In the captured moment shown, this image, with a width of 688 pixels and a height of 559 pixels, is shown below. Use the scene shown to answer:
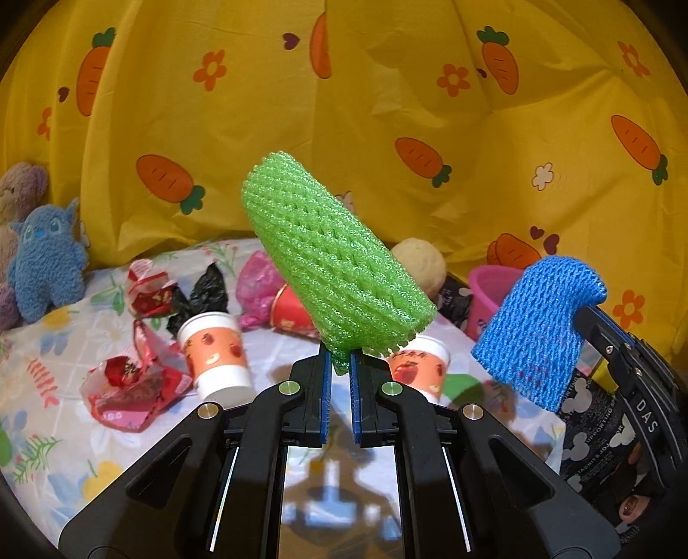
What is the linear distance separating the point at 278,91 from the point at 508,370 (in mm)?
451

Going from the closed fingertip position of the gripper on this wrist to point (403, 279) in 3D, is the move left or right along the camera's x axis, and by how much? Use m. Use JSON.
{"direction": "right", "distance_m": 0.023}

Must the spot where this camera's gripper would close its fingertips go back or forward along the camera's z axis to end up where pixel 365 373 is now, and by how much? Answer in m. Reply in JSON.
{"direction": "back", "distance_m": 0.046}

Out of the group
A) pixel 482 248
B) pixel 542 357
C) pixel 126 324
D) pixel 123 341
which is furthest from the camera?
pixel 482 248

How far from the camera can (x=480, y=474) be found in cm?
4.1

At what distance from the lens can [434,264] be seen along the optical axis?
527 mm

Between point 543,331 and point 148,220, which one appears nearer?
point 543,331

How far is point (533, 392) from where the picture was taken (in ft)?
0.397

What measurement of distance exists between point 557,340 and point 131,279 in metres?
0.455

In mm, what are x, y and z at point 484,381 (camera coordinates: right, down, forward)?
(183, 136, 275)

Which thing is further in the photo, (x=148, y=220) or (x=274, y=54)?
(x=148, y=220)

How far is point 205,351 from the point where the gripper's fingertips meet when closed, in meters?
0.146

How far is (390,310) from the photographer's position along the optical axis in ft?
0.289

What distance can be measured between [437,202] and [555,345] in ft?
1.901

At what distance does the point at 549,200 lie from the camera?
0.413 meters

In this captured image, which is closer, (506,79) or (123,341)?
(123,341)

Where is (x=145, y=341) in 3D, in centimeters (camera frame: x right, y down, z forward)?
(-17.7, 6.1, 18.3)

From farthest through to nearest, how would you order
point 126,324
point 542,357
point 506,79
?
point 506,79 → point 126,324 → point 542,357

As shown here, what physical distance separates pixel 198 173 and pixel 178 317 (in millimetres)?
298

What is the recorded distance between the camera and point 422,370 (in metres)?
0.217

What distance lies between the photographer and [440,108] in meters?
0.486

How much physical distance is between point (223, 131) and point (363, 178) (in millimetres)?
287

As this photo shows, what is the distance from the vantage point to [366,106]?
1.551ft

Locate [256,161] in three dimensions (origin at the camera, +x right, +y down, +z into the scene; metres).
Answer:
(-0.144, -0.193, 0.402)

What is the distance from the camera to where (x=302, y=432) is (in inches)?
2.47

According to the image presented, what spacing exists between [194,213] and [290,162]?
43.1cm

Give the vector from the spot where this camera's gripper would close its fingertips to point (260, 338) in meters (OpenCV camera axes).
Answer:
(-0.100, 0.046, 0.182)
